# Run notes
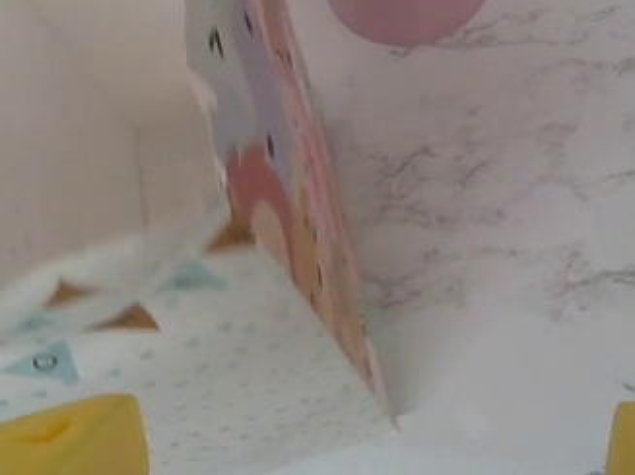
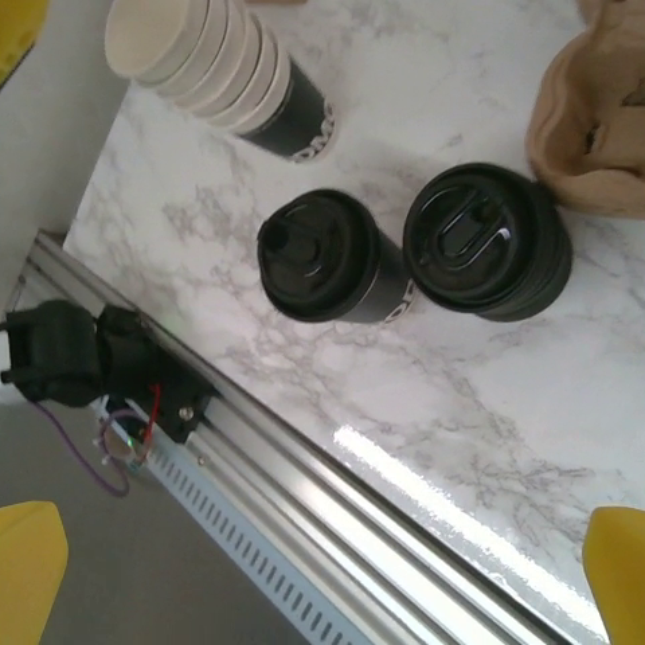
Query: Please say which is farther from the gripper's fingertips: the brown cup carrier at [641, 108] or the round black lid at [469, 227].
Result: the brown cup carrier
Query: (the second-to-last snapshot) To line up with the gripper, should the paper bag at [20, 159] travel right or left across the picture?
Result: right
